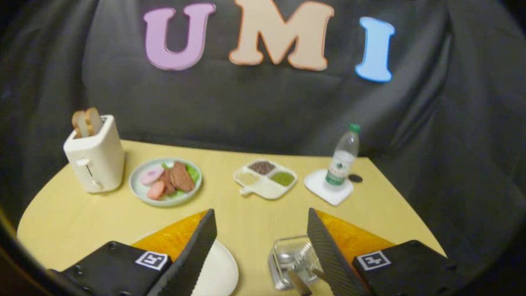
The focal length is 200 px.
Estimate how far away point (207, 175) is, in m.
0.566
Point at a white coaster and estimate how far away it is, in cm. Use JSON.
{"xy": [326, 189], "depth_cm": 54.3}
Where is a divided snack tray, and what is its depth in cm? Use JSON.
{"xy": [266, 179], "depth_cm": 57.1}
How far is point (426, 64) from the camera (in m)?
0.588
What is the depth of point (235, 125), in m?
0.761
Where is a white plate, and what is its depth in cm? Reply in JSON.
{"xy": [218, 279], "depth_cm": 24.3}
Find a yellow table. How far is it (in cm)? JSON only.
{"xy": [253, 212], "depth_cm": 44.1}
